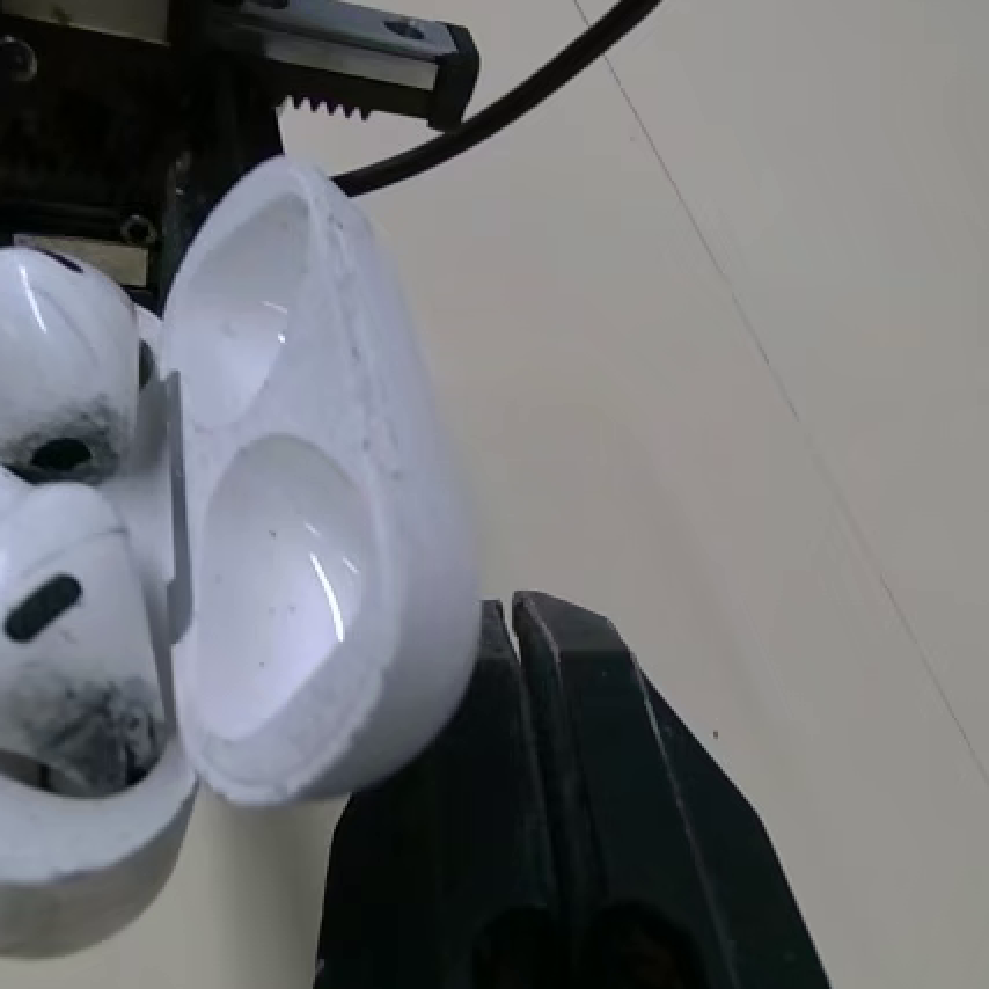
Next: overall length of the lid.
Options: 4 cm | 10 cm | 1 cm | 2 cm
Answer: 4 cm
